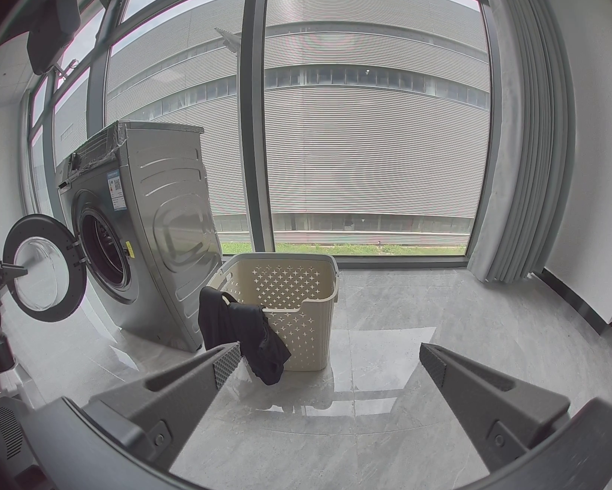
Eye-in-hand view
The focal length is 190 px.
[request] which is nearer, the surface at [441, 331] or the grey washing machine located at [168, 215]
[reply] the grey washing machine located at [168, 215]
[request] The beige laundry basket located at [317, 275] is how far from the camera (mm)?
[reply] 700 mm
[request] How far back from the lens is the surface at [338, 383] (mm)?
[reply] 557 mm
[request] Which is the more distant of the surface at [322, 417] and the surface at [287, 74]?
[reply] the surface at [287, 74]
